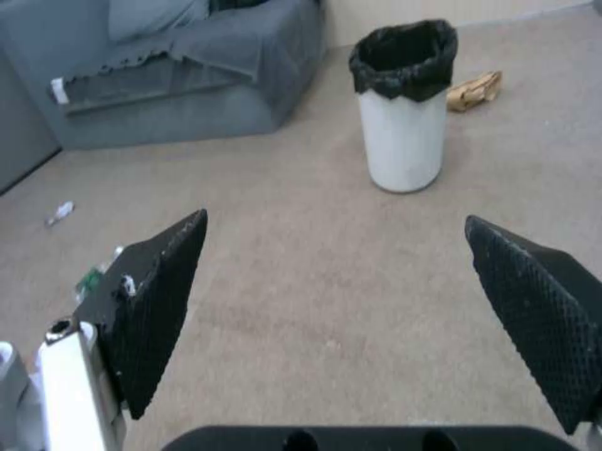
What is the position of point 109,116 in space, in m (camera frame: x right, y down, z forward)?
(-0.948, -0.414, 1.512)

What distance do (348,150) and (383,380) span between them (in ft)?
2.064

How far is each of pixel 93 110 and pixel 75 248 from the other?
0.730 metres

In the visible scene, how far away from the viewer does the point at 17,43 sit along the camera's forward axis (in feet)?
4.762

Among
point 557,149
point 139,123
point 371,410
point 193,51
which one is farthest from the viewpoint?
point 139,123

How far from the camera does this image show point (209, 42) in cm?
113.8

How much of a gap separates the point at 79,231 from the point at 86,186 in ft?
1.078

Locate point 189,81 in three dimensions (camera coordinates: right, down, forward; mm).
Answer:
(-448, -441, 1229)

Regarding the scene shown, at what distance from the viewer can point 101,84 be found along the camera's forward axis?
4.560ft

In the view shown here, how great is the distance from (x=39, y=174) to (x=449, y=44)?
1.992m

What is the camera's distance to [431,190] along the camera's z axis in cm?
79.2

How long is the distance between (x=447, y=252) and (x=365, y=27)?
131.4 centimetres

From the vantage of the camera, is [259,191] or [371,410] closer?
[371,410]

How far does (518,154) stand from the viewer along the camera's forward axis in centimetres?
79.8

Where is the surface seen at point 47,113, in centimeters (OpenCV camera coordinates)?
(-137.4, -46.6, 164.9)

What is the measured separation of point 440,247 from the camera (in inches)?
26.36

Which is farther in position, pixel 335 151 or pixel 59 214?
pixel 59 214

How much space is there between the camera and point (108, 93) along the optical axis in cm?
140.5

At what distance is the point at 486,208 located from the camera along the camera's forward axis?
2.320 ft

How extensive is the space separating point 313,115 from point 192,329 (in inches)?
32.28

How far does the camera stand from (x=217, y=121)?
1.305 meters

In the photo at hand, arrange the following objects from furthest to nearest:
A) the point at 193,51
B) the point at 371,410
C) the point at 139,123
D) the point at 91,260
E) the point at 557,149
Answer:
the point at 139,123
the point at 193,51
the point at 91,260
the point at 557,149
the point at 371,410

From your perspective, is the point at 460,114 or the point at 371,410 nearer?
the point at 371,410
